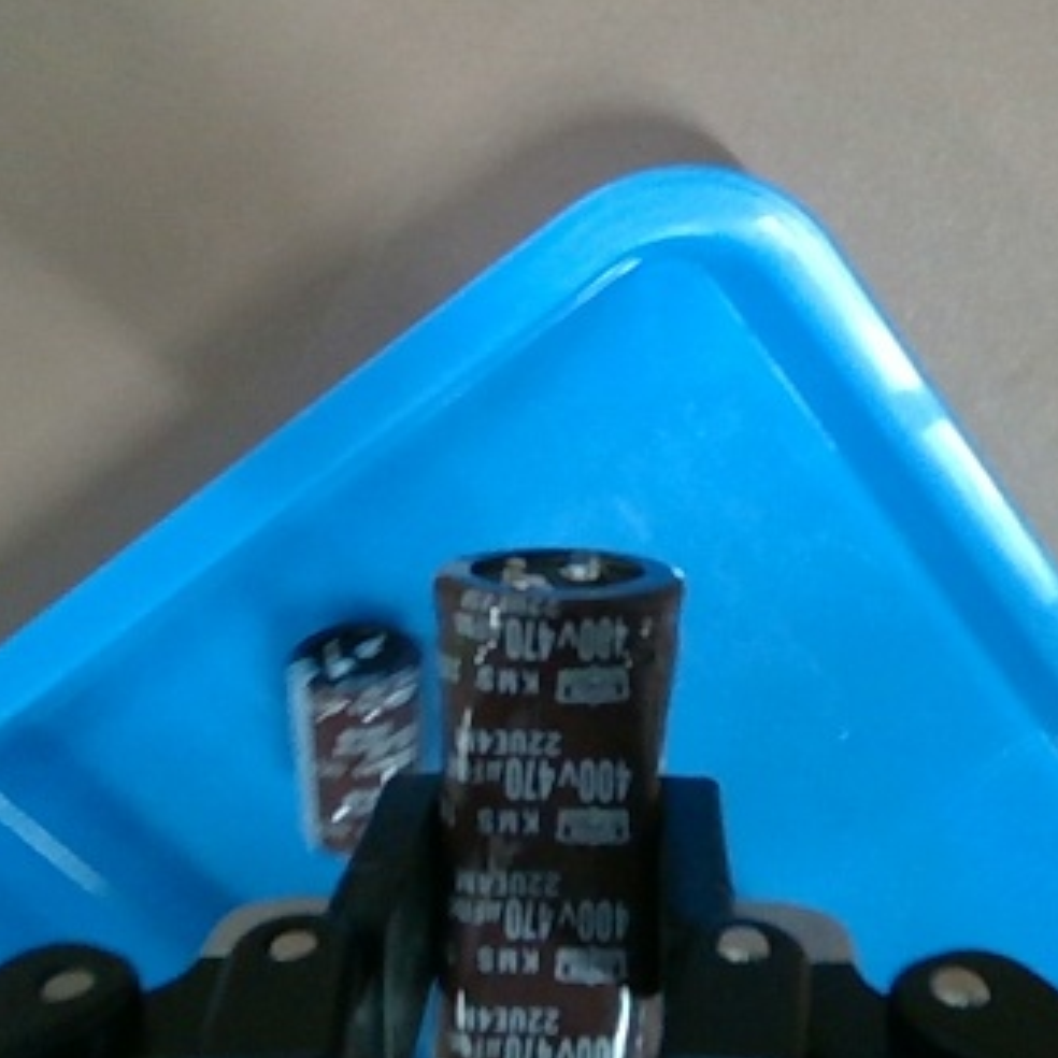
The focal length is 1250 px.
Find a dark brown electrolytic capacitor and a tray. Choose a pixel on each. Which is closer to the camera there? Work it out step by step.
Dark brown electrolytic capacitor: pixel (556, 746), depth: about 14.0 cm
Tray: pixel (940, 701), depth: about 32.0 cm
Comparison: 14.0 < 32.0
Closer to the camera: dark brown electrolytic capacitor
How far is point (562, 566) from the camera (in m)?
0.158
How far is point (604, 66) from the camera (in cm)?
25.9
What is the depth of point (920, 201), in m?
0.276
